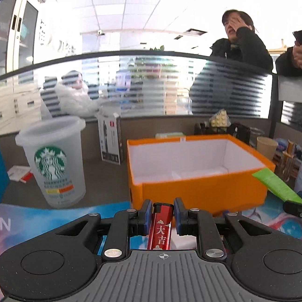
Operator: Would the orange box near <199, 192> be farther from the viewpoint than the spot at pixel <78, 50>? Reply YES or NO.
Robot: NO
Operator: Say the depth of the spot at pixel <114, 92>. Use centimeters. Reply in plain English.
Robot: Measured from the camera, the spot at pixel <114, 92> is 52.9 cm away.
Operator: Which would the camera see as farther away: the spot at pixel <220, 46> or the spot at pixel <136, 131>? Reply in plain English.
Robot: Comparing the spot at pixel <220, 46> with the spot at pixel <136, 131>, the object at greater depth is the spot at pixel <220, 46>.
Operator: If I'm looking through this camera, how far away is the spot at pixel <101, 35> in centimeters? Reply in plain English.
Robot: In camera coordinates, the spot at pixel <101, 35> has a depth of 403.2 cm.
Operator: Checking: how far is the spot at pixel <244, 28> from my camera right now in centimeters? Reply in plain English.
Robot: From the lens, the spot at pixel <244, 28> is about 58.0 cm away.
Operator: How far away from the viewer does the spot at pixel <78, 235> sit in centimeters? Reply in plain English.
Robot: Seen from the camera, the spot at pixel <78, 235> lies at a depth of 6.9 cm.
